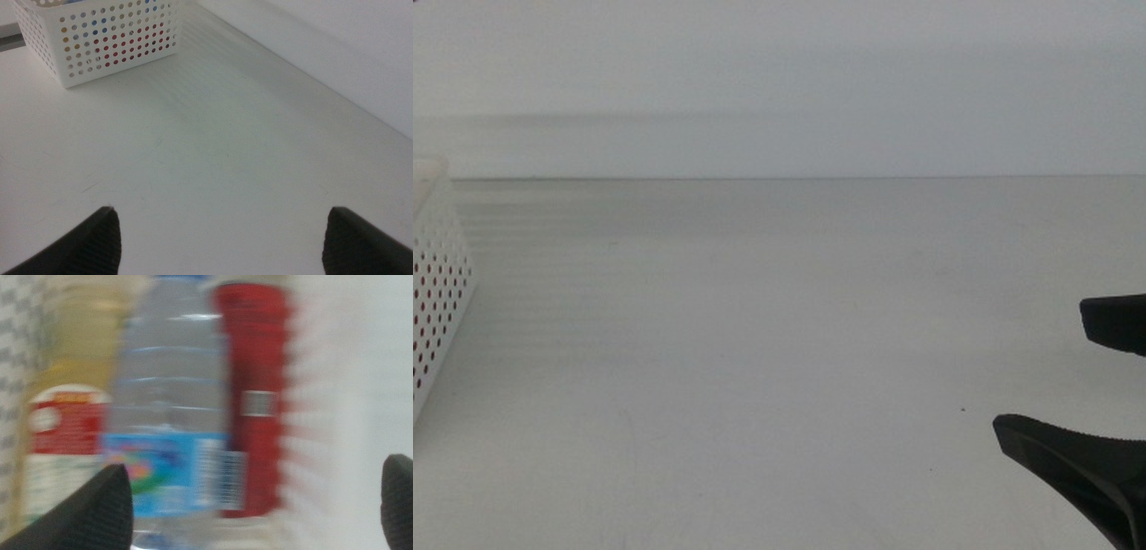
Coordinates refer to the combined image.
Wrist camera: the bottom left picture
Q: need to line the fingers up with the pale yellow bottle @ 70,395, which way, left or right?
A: left
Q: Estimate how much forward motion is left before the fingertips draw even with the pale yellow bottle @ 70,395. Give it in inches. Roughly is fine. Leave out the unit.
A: 4
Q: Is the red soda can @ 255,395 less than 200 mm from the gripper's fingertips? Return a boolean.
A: True
